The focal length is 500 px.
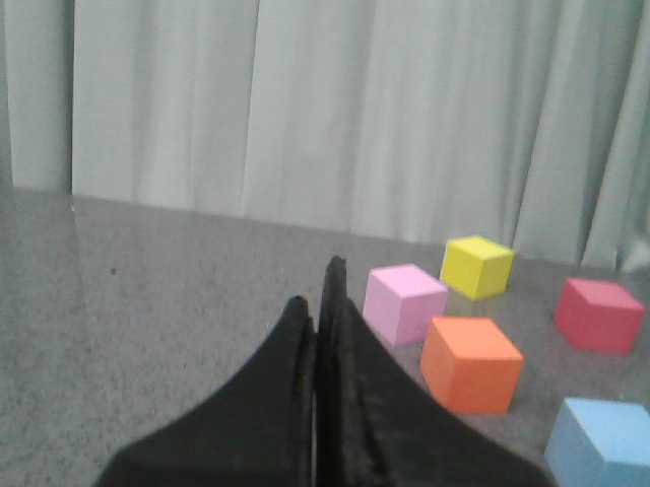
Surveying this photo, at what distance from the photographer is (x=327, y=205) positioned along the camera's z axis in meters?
0.807

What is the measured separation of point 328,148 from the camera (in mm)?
776

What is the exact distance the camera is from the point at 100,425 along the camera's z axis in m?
0.377

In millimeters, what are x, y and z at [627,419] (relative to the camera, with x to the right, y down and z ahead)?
(215, 142, 357)

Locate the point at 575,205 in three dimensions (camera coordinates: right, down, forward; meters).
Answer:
(0.377, -0.023, 0.759)

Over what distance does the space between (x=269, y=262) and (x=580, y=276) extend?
0.465 meters

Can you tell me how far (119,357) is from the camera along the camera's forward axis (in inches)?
17.90

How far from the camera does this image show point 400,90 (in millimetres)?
734

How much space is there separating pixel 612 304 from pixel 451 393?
9.32 inches

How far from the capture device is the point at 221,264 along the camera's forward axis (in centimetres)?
65.5

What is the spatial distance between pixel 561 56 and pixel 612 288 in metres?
0.318

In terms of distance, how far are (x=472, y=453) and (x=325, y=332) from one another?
0.191 feet

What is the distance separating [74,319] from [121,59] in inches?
17.38

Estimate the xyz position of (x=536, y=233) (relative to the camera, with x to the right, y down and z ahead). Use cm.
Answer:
(32.9, 2.0, 78.2)

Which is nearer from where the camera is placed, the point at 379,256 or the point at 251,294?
the point at 251,294

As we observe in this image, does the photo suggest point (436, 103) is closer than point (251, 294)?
No

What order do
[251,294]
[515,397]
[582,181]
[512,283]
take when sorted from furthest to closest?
1. [582,181]
2. [512,283]
3. [251,294]
4. [515,397]

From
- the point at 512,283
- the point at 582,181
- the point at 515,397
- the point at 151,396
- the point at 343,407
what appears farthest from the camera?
the point at 582,181

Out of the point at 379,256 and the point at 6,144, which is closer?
the point at 379,256

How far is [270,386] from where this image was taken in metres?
0.077

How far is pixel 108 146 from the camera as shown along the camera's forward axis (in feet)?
2.686

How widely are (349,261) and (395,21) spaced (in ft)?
1.130

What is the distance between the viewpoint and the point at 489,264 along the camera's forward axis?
24.56 inches
